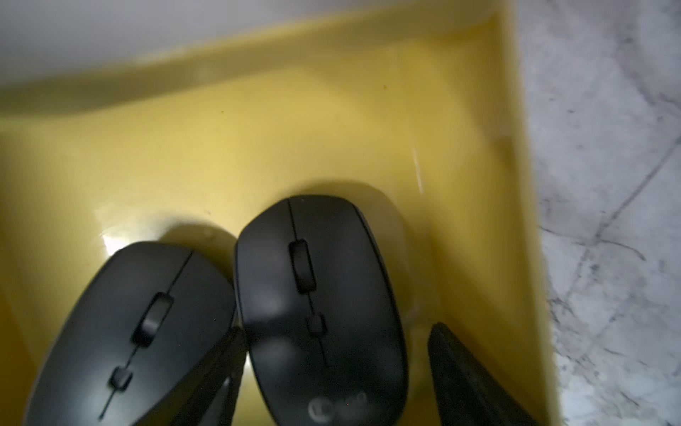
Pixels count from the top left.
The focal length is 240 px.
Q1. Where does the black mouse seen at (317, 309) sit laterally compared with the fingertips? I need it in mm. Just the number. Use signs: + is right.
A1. -6

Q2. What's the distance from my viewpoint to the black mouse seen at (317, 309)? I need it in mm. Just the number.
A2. 83

